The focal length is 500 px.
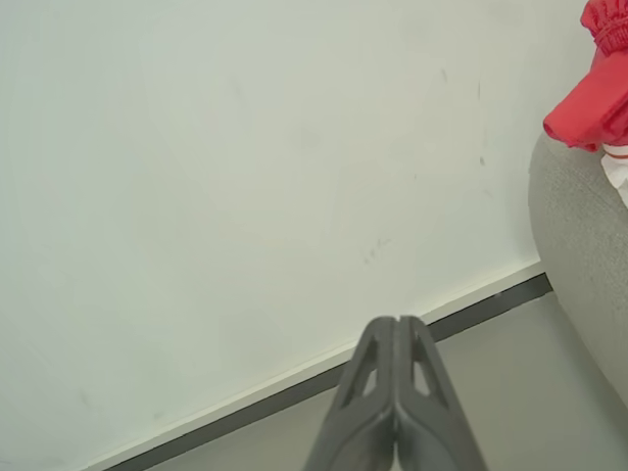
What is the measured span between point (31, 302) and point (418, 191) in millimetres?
594

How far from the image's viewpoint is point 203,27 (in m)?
0.62

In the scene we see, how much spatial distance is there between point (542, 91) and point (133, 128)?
507 mm

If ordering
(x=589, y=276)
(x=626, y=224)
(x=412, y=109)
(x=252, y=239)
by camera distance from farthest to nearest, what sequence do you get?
(x=252, y=239), (x=412, y=109), (x=589, y=276), (x=626, y=224)

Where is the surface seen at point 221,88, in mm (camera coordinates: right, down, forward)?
(-105, -170, 651)

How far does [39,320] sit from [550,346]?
30.27 inches

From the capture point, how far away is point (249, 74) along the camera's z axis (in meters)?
0.64

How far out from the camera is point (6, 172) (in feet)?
2.37

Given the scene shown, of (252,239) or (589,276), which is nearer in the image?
(589,276)

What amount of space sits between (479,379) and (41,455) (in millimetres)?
822

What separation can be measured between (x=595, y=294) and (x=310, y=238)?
0.43m

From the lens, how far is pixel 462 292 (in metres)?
0.74

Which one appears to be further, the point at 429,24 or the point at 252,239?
the point at 252,239

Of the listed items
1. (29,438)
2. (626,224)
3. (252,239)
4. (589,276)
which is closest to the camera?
(626,224)

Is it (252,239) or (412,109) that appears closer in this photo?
(412,109)

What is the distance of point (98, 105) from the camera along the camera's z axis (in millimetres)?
674

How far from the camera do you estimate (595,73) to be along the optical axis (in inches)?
12.99

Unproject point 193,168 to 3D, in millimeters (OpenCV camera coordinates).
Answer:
(-150, -83, 698)

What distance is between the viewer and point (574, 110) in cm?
33.5

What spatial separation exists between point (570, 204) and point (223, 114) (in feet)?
1.42

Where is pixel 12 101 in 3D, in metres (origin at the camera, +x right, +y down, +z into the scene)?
(-0.350, -0.153, 0.682)

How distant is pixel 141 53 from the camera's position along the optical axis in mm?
644

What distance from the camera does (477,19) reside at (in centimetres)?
58.5
